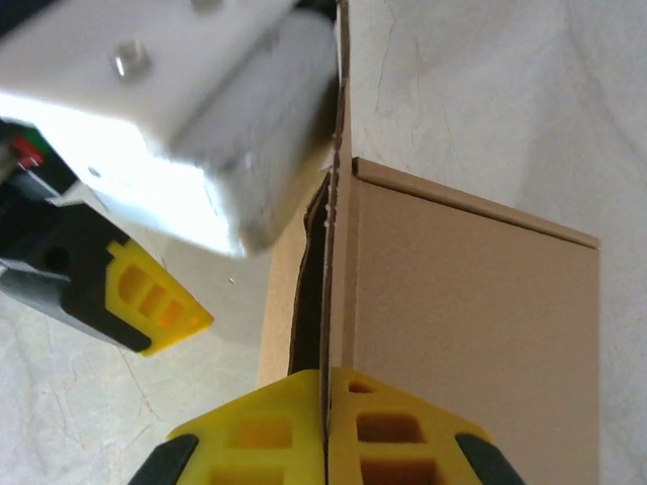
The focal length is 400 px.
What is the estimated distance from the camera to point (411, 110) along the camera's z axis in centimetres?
23.7

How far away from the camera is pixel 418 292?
0.126 m

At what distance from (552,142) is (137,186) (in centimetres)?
25.8

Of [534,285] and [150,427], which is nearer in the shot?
[534,285]

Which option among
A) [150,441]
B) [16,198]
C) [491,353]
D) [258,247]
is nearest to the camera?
[258,247]

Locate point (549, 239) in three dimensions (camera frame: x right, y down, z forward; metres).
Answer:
(0.094, -0.002, 0.160)

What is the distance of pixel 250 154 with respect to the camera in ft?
0.184

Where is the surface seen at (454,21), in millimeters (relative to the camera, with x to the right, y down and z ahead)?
(85, -139, 246)

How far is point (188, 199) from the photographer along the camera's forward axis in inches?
2.36

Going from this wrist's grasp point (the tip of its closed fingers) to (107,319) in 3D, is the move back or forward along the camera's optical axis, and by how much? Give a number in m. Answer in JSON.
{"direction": "forward", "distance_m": 0.020}

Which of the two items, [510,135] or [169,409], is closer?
[169,409]

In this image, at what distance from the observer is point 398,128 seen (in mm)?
235

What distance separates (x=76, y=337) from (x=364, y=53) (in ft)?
0.742

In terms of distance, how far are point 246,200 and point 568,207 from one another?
0.247 meters

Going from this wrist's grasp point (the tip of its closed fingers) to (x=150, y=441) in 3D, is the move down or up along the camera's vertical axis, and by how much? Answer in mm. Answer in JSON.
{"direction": "down", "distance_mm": 67}

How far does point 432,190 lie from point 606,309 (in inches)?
7.24

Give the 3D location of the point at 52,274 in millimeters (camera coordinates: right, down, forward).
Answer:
(-68, 8, 100)

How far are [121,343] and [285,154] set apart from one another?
87 mm

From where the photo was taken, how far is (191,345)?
0.690 feet

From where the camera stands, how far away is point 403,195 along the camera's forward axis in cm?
12.9

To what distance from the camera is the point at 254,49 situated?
0.059 metres

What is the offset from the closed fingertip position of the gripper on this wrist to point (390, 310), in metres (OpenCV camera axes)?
(0.020, -0.015, 0.028)

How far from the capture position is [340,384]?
8.1cm

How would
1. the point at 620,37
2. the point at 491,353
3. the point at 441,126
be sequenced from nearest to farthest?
the point at 491,353
the point at 441,126
the point at 620,37

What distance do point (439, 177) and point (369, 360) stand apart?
0.496ft

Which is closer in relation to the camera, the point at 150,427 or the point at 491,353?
the point at 491,353

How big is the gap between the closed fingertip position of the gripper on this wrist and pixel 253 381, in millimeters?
131
